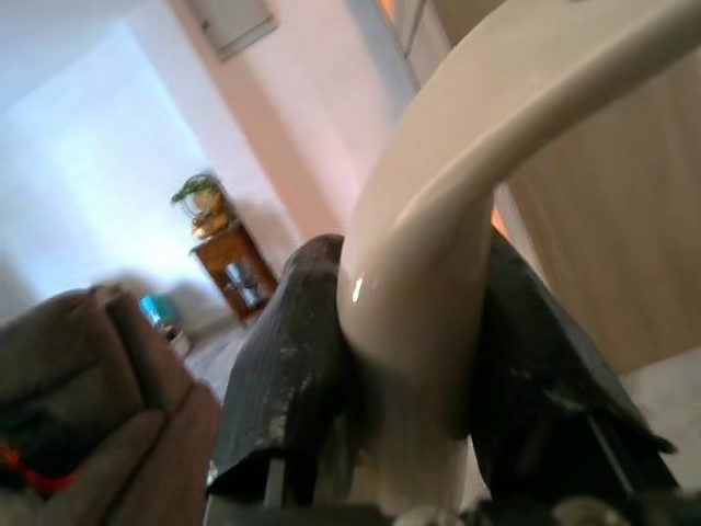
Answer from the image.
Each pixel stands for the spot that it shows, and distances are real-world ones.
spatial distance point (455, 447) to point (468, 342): 2.2 cm
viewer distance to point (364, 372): 6.6 cm
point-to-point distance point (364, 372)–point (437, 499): 2.8 cm
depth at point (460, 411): 7.0 cm
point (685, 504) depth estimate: 8.7 cm
